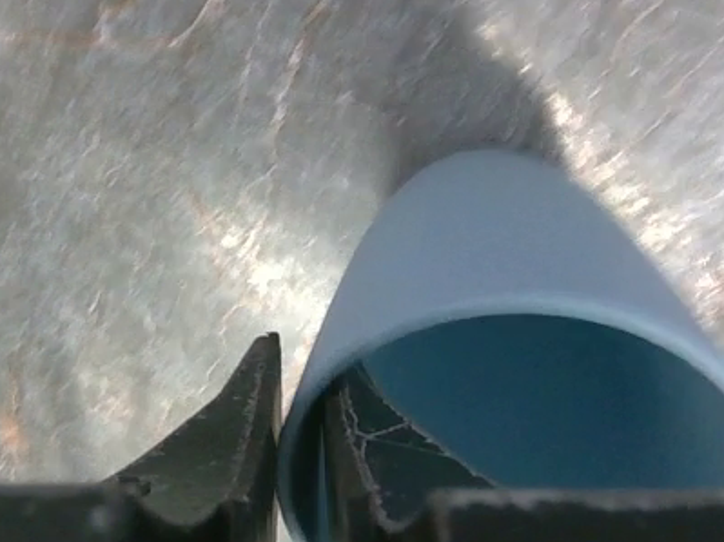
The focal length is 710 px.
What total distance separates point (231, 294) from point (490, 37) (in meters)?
0.11

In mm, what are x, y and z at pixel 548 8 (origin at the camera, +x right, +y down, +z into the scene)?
(47, -66, 182)

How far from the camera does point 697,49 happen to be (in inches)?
7.24

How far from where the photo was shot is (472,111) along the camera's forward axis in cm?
19.4

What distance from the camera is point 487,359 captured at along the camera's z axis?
0.19 meters

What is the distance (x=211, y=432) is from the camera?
3.68 inches

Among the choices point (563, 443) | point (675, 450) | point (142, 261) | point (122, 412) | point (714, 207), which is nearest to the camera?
point (675, 450)

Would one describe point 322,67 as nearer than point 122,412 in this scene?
Yes

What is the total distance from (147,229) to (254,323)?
0.04 meters

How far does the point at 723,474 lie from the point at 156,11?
0.554ft

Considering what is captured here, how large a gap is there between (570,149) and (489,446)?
0.09 metres

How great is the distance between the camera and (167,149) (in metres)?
0.20

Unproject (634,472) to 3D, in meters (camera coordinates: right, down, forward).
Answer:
(0.052, 0.039, 0.139)

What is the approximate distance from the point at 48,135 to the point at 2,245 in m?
0.04

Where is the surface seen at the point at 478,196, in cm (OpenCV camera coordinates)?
(2.3, -1.5, 14.6)

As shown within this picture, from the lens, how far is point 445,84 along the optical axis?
0.628 ft

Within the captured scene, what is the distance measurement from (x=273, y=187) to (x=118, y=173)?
47mm

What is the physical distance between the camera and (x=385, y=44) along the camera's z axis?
0.617ft

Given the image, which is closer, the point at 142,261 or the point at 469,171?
the point at 469,171

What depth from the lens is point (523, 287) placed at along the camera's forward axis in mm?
98

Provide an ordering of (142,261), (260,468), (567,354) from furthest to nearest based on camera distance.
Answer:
1. (142,261)
2. (567,354)
3. (260,468)

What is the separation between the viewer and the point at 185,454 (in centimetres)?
8.6
